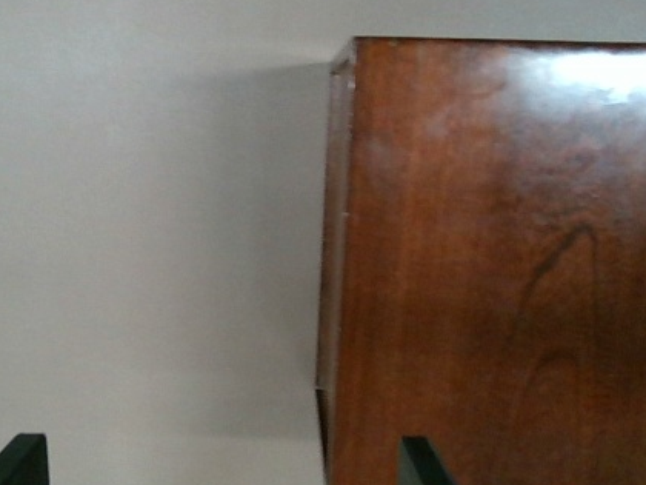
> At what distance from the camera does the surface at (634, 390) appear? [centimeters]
43.6
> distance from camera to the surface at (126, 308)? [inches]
24.5
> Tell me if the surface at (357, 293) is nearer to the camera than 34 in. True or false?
true
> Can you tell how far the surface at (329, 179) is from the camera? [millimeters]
561
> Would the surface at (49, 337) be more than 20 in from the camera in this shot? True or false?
true
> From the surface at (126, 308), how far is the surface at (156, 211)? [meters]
0.112
